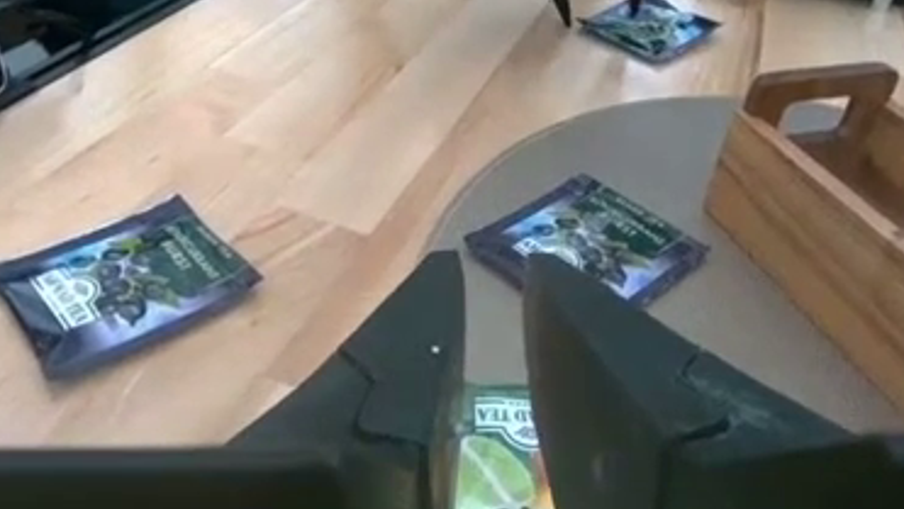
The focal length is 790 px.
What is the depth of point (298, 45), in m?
0.451
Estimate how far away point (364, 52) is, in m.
0.450
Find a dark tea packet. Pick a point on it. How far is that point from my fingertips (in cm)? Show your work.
Where the fingertips would meet: pixel (503, 285), depth ≈ 10.9 cm
Dark tea packet: pixel (110, 291), depth ≈ 27.0 cm
Forward = object depth − fingertip depth = 27.0 − 10.9 = 16.1 cm
Right of the fingertips ≈ -11.9 cm
Down from the fingertips ≈ 2.9 cm
Total distance = √(forward² + right² + down²) = √(16.1² + (-11.9)² + 2.9²) = 20.2 cm
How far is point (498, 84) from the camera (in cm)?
42.7
